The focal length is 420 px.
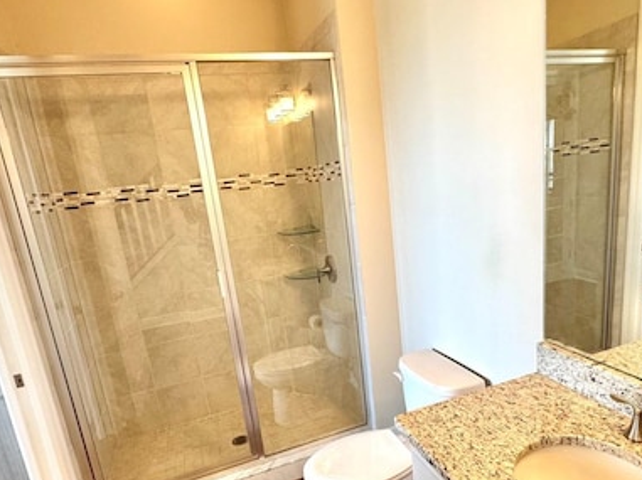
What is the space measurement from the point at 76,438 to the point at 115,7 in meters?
2.26

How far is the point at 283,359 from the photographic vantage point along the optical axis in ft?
8.32

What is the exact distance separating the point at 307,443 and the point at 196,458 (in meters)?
0.62

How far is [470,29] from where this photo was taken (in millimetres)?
1468

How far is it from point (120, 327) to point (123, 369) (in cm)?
25

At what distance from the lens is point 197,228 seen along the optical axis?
7.65ft

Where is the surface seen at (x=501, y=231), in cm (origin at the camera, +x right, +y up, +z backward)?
(63, 2, -143)

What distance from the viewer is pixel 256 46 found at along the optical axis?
9.02ft

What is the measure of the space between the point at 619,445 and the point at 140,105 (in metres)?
2.40

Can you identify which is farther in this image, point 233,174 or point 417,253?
point 233,174

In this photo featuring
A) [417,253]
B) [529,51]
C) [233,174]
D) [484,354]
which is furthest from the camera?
[233,174]

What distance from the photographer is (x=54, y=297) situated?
199 centimetres

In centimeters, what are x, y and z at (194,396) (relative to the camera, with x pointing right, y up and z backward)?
(-78, -99, -258)

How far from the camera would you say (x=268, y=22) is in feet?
9.02

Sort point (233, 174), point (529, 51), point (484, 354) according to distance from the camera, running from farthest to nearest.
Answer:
point (233, 174)
point (484, 354)
point (529, 51)

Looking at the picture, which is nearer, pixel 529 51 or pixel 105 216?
pixel 529 51

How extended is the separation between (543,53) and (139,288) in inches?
89.7

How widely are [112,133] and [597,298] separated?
231 centimetres

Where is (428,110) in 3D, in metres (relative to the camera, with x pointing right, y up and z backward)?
(0.44, 0.51, -1.73)

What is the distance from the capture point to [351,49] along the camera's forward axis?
2.03 metres

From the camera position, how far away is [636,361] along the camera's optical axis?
1.06 metres

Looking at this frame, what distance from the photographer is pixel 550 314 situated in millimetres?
1280

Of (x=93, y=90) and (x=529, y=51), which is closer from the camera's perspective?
(x=529, y=51)
